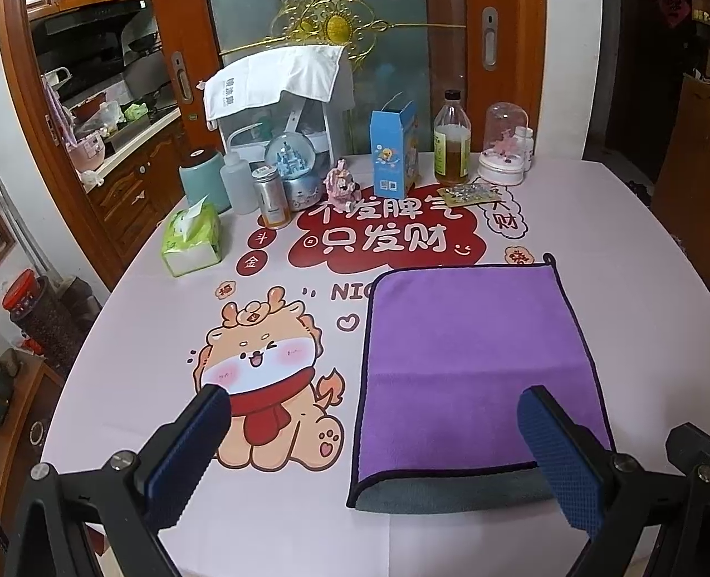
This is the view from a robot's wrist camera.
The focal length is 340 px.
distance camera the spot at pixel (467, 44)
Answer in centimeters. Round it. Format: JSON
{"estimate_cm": 62}

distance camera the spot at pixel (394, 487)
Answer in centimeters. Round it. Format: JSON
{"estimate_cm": 28}

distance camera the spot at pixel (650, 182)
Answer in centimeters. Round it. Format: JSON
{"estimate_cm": 200}

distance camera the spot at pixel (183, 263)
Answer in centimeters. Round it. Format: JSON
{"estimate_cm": 55}

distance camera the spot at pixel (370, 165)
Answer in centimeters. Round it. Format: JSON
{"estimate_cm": 78}

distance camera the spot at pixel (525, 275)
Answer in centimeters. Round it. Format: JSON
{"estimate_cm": 47}

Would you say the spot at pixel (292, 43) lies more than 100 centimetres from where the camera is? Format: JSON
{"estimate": false}

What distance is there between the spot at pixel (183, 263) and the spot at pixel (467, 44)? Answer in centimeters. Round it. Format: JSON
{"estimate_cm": 77}

